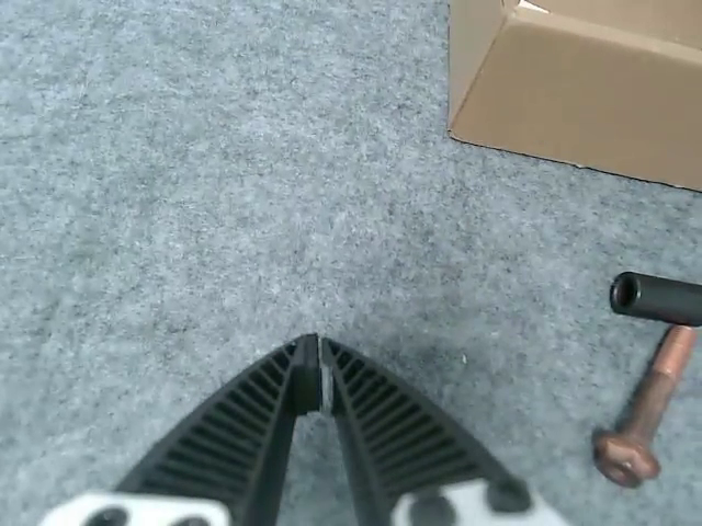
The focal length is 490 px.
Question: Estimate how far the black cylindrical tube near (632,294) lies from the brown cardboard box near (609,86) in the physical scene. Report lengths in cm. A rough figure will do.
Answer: 8 cm

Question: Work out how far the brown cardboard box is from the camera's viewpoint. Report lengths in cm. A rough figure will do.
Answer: 20 cm

